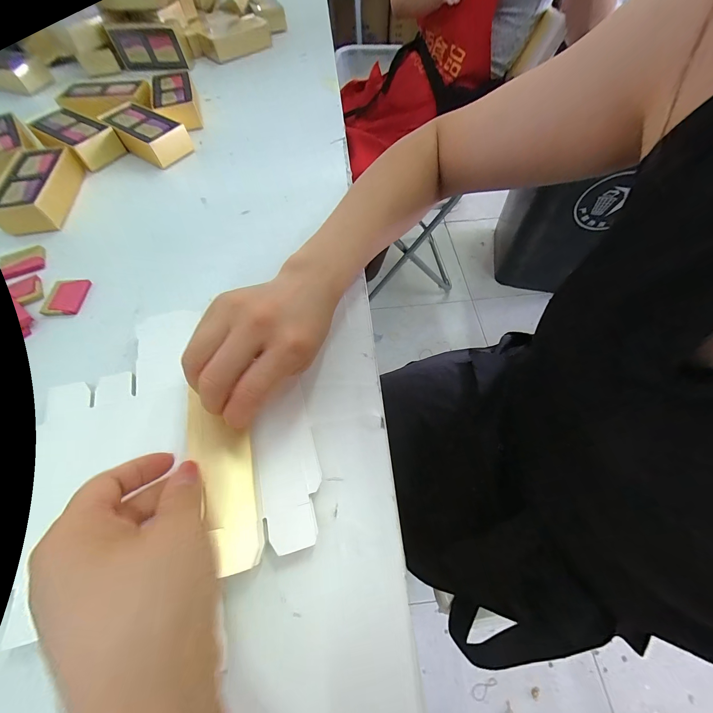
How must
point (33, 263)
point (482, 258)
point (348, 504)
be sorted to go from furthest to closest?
1. point (482, 258)
2. point (33, 263)
3. point (348, 504)

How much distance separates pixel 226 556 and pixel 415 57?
100.5 cm

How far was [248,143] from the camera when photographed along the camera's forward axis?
462 millimetres

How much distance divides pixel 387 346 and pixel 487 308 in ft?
1.381

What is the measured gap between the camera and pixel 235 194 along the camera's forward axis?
51.0 cm

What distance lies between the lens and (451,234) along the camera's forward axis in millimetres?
1279

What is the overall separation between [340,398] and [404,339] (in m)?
0.885

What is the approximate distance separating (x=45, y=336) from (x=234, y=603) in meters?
0.287

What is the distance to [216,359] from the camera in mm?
177

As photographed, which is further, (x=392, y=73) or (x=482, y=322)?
(x=482, y=322)

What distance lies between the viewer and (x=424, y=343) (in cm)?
109.1

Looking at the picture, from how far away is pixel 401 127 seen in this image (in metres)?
0.697

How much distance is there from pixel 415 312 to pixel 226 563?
3.509 feet

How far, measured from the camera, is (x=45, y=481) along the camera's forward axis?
0.200 metres

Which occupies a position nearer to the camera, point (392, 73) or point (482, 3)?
point (482, 3)

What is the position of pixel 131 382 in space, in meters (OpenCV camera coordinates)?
(-0.178, 0.021, 0.242)

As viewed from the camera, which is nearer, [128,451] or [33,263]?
[128,451]

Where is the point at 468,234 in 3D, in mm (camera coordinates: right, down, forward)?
(477, -524, 1308)

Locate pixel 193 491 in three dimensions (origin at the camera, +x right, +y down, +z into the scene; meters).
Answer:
(-0.094, 0.078, 0.176)

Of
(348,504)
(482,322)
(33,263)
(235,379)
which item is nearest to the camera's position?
(235,379)

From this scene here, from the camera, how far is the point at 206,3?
0.581 metres

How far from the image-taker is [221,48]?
552 mm

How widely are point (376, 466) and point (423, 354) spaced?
2.905 feet
